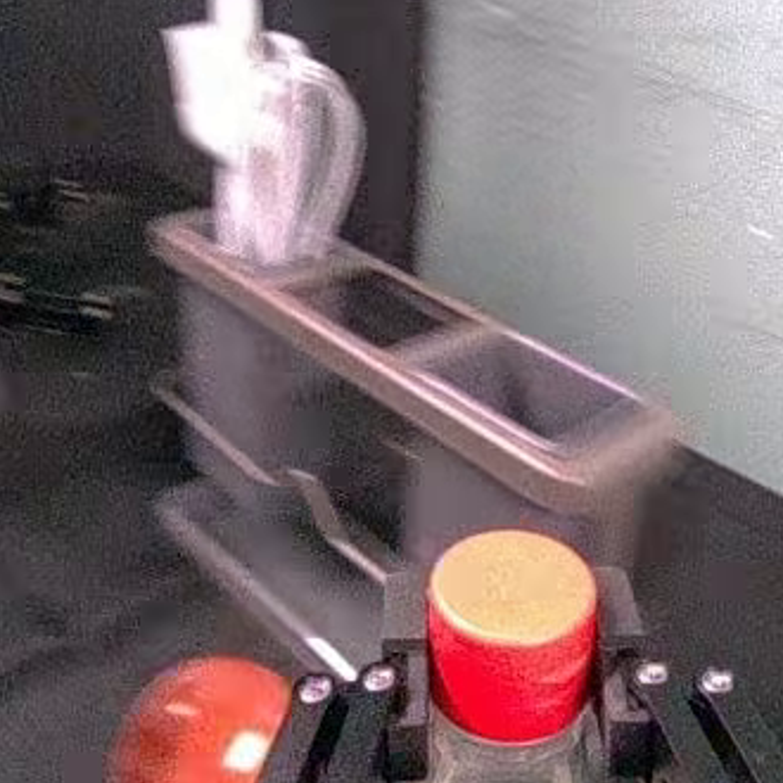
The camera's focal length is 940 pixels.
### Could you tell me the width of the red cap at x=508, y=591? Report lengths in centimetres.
It's about 2.4 cm across.

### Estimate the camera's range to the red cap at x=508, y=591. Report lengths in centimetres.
Maybe 13.9 cm.

